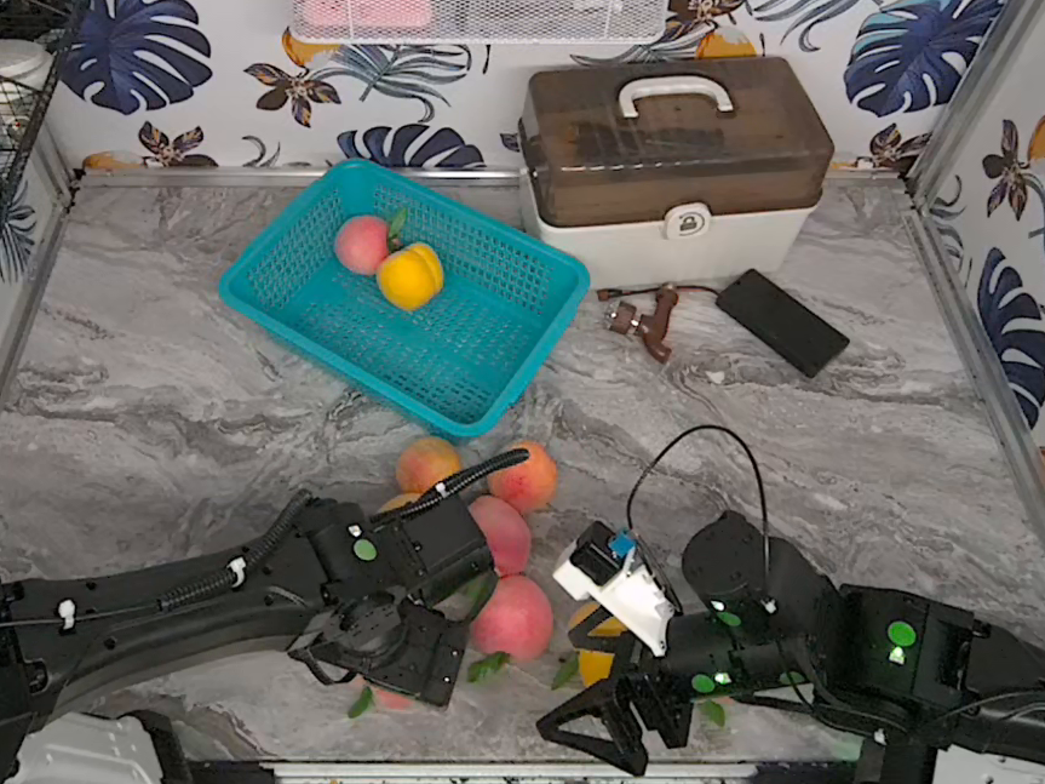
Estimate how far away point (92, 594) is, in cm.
48.1
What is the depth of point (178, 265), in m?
1.146
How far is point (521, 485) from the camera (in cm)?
89.0
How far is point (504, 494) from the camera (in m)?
0.892
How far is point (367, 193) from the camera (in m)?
1.121
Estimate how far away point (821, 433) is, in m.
0.998
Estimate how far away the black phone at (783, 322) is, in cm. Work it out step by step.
Opposite edges: (735, 283), (831, 361)
Real size ~ 14.1 cm
Size in pixels = sqrt((831 - 735)**2 + (361 - 283)**2) = 124 px
Focal length ~ 900 px
Depth = focal length * real size / size in pixels = 900 * 14.1 / 124 = 102.3 cm
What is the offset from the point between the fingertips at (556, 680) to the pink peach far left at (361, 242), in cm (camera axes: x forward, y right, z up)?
38.5, -18.8, 35.4
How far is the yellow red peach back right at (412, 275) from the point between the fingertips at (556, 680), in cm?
48.8
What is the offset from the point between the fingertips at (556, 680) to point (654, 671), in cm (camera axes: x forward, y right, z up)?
-8.1, 5.8, 4.2
